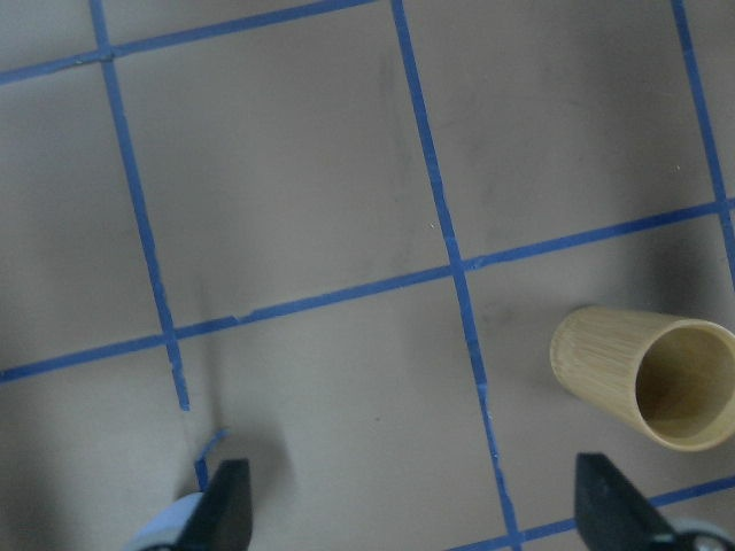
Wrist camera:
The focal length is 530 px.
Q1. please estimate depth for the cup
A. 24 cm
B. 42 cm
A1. B.

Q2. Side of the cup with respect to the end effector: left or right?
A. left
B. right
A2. B.

